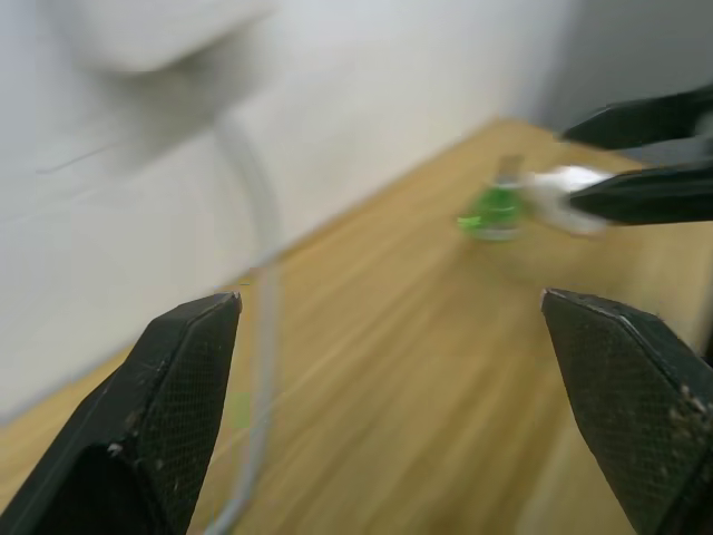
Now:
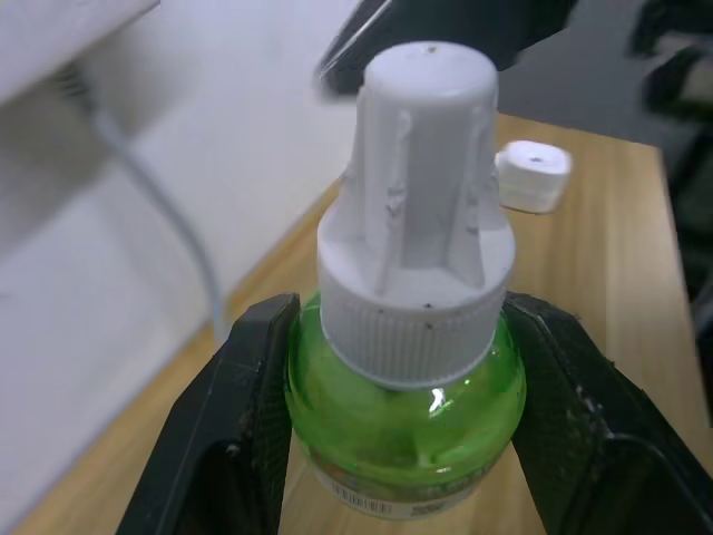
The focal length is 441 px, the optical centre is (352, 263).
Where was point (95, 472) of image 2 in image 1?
hidden
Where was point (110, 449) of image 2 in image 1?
hidden
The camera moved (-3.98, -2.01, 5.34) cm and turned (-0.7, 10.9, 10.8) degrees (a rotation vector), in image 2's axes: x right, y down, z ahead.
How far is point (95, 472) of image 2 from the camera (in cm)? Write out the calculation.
Same point in image 1: hidden, so can't triangulate
Depth ≈ 24.5 cm
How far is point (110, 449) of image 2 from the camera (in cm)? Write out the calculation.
Same point in image 1: hidden, so can't triangulate
Depth ≈ 25.3 cm
